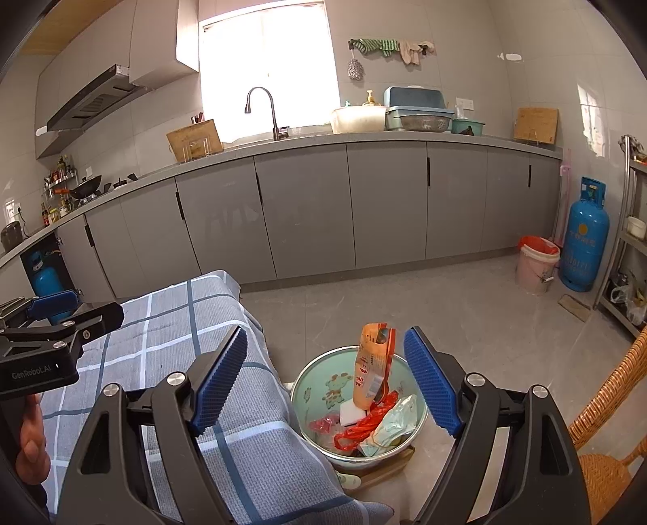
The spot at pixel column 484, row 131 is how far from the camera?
1.49 m
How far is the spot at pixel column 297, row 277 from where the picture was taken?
1.35 m
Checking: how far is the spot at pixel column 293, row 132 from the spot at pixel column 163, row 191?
0.89 m
